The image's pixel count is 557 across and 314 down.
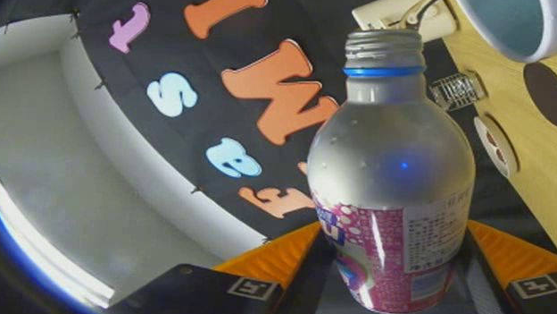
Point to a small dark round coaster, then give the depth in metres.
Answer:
(548, 94), 0.217 metres

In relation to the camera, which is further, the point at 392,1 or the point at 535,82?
the point at 392,1

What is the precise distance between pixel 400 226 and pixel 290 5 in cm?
84.3

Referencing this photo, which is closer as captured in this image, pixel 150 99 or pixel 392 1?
pixel 392 1

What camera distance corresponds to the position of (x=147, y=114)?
115.4cm

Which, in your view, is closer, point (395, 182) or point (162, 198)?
point (395, 182)

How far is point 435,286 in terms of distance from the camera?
115 millimetres

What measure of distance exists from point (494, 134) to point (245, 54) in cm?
77.5

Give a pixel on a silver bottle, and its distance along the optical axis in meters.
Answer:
(390,175), 0.088 meters

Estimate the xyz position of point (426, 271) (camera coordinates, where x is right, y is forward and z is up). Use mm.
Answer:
(58, 106, -59)

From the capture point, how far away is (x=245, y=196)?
4.641 ft

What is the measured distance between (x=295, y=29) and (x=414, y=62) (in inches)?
32.32

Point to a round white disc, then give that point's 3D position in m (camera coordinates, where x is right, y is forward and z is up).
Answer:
(495, 145), at (0.479, 0.523, 0.019)

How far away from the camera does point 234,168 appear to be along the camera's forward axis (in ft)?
4.205

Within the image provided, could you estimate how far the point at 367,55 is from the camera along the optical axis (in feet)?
0.294

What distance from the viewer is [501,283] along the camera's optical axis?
70mm

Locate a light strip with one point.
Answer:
[44, 247]

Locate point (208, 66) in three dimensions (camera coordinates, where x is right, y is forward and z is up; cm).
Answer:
(-26.1, 95.3, 33.5)

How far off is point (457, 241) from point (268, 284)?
80 millimetres

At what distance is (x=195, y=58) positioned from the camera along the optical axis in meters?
0.938

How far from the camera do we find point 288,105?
1010 millimetres
